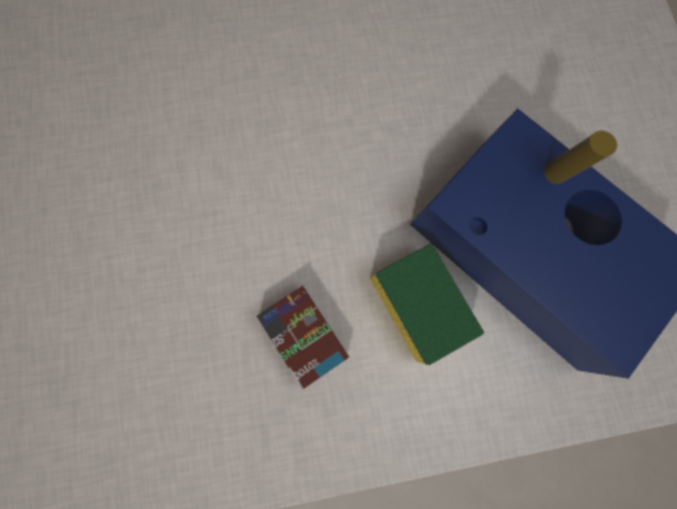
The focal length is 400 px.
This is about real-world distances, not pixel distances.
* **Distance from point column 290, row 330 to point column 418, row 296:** 0.12 m
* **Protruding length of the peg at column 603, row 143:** 0.06 m
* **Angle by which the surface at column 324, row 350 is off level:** 0 degrees
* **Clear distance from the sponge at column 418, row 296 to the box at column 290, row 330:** 0.06 m
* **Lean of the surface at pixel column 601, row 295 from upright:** 90 degrees
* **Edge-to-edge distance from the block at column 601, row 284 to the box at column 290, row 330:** 0.13 m
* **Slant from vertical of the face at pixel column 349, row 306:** 90 degrees
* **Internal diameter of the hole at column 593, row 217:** 0.05 m
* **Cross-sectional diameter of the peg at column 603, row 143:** 0.02 m
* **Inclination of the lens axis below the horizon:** 78 degrees
